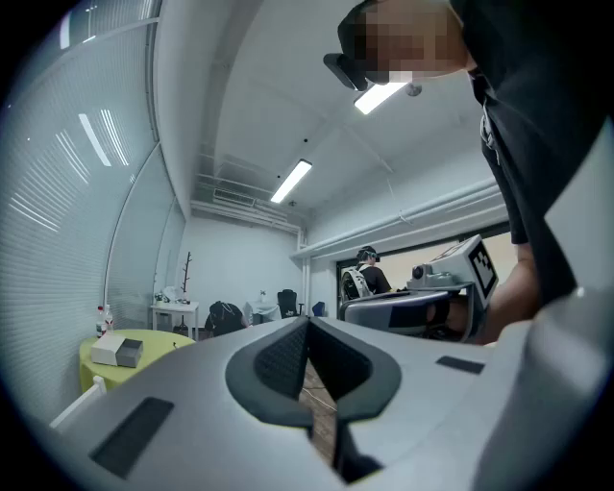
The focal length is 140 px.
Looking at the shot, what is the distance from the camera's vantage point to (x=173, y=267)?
226.4cm

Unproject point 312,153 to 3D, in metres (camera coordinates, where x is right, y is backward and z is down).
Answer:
(0.100, -2.216, -1.567)

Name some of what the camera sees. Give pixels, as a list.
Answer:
- yellow-green round table (168, 345)

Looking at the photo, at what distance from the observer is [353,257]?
329.9 centimetres

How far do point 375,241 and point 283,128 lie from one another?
2533mm

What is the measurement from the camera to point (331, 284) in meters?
3.555

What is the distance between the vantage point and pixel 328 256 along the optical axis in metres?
3.580

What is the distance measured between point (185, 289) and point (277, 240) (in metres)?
2.679

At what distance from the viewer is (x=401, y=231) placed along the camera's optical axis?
7.182 feet

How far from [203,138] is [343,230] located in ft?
11.353

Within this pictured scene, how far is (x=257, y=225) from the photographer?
3.991 m

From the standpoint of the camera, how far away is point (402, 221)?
179.7 cm

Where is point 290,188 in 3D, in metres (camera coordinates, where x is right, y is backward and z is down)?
(-0.300, -2.558, -1.047)

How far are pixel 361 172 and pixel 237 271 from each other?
12.136 feet

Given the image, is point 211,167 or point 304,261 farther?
point 304,261

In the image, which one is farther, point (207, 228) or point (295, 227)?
point (295, 227)

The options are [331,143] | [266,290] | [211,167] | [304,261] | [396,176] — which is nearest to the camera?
[331,143]

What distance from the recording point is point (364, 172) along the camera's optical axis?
278.2 cm
